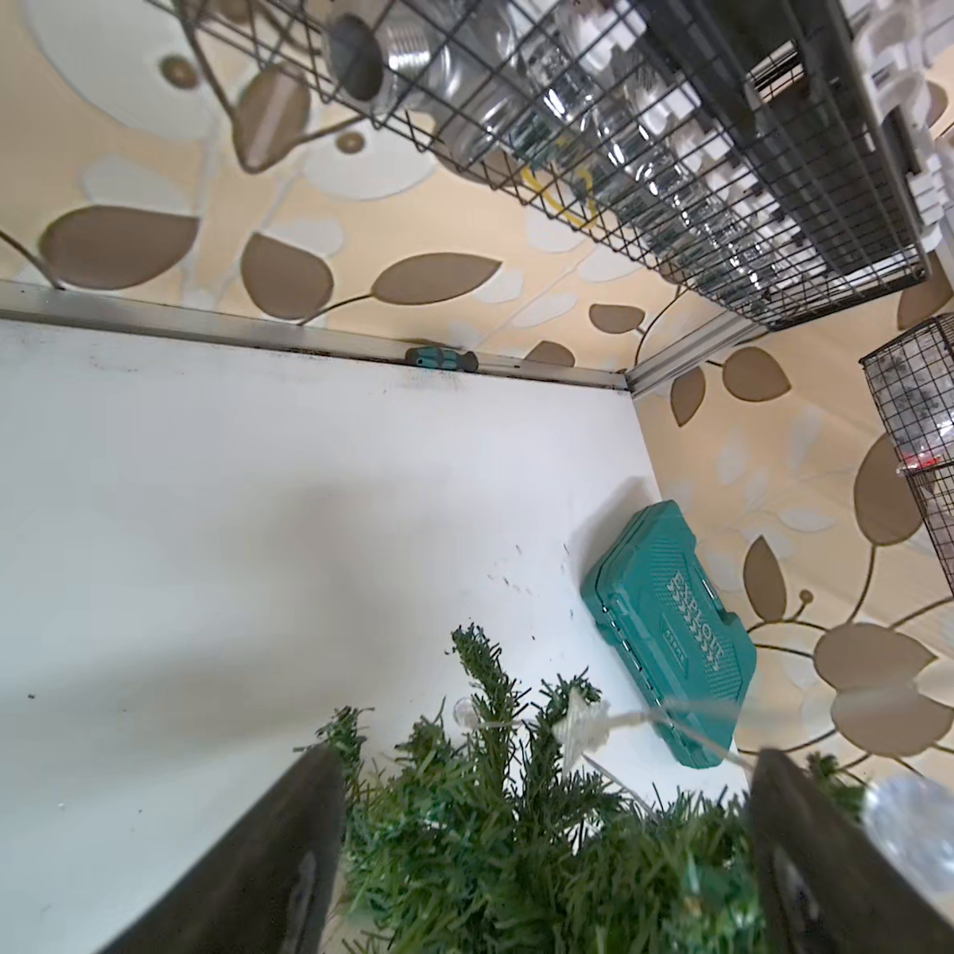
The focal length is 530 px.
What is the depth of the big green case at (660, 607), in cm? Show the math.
Physical span ≈ 25.3 cm
Edge pixels: (621, 536), (731, 738)
Span in the image = sqrt((731 - 621)^2 + (738 - 536)^2) = 230 px
Depth = focal length * physical span / span in the image = 530 * 25.3 / 230 = 58.3 cm
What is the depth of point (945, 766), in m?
0.610
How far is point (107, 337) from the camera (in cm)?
36.1
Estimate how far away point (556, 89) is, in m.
0.157
